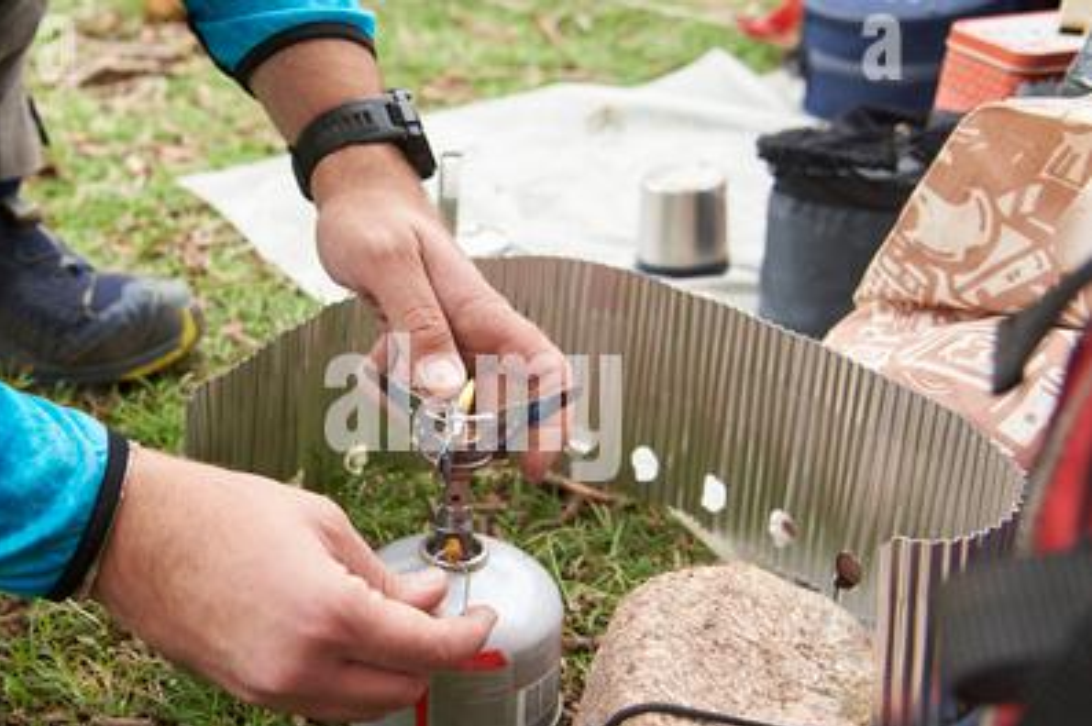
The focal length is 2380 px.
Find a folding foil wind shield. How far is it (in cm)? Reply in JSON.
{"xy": [708, 449], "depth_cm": 138.2}
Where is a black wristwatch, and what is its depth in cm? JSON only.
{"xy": [364, 130], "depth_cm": 131.4}
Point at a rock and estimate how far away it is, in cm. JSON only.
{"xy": [735, 677], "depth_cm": 114.6}
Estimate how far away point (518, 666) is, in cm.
117.8
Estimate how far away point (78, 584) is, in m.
1.07
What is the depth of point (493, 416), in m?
1.20
